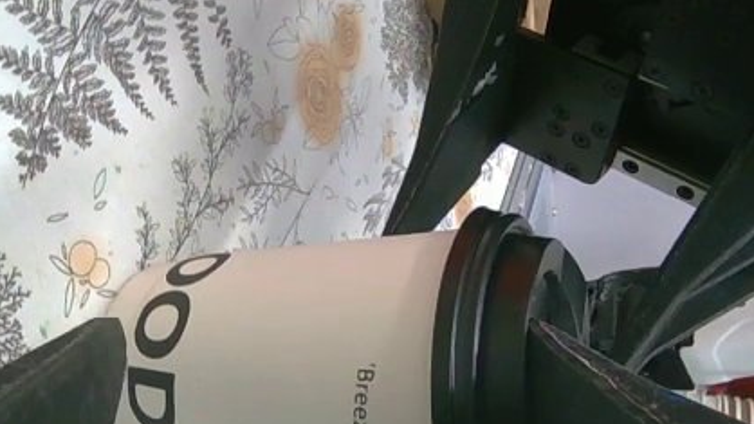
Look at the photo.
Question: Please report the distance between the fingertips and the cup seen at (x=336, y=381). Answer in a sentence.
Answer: The gap is 0.012m.

